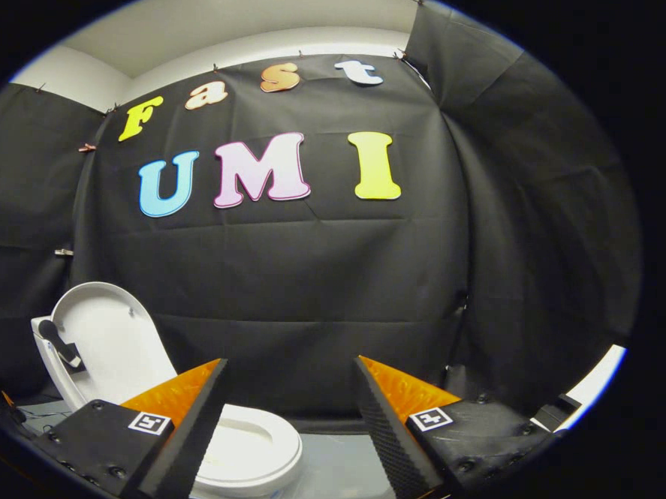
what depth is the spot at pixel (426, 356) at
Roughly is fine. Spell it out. Thirty inches.
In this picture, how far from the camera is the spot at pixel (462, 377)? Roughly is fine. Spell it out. Twenty-eight inches.
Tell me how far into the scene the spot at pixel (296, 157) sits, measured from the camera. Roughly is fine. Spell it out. Thirty-four inches.
